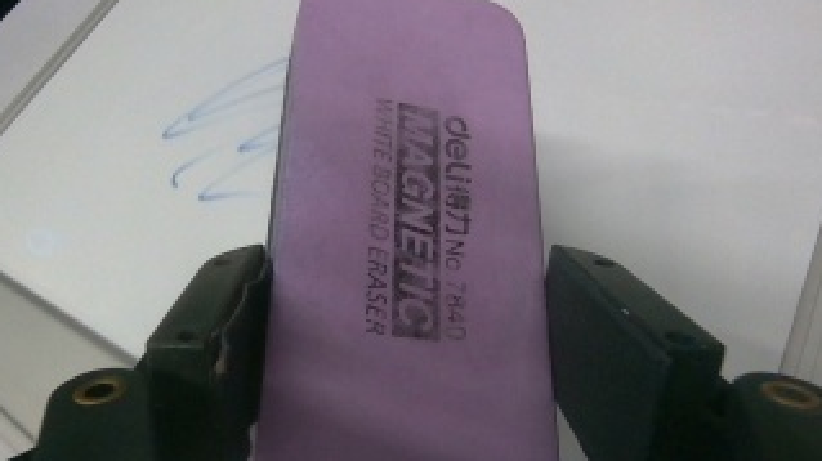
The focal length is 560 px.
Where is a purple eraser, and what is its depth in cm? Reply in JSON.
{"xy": [405, 451], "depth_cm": 8.3}
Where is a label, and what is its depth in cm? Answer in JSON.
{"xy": [421, 148], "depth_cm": 10.0}
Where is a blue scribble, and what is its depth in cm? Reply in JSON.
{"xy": [228, 127], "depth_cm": 28.0}
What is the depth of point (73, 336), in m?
0.239
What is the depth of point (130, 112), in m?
0.323
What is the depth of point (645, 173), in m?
0.185
